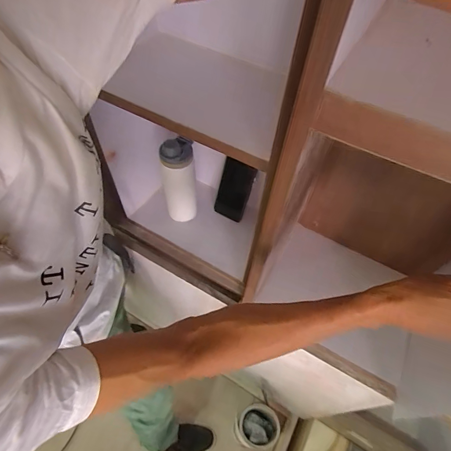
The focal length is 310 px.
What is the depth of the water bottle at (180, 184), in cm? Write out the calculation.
Edges: (174, 138), (183, 222)
Actual size: about 18.6 cm
Size in the image = sqrt((183 - 174)^2 + (222 - 138)^2) = 84 px
Depth = focal length * actual size / size in the image = 310 * 18.6 / 84 = 68.6 cm
